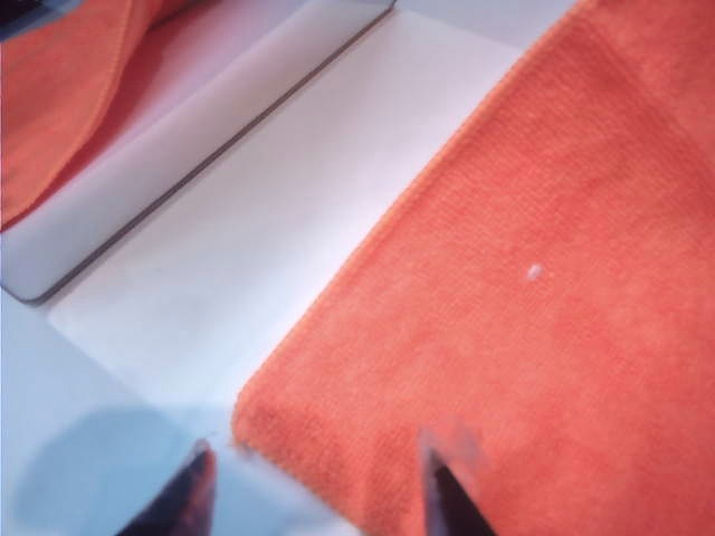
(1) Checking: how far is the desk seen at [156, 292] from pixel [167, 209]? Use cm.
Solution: 3.2 cm
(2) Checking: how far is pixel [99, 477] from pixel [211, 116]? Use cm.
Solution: 11.7 cm
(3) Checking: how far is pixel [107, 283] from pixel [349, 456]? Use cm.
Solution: 9.3 cm
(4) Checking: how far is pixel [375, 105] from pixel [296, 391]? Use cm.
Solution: 12.0 cm
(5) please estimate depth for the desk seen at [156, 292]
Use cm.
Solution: 16.1 cm
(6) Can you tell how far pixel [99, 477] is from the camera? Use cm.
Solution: 13.5 cm
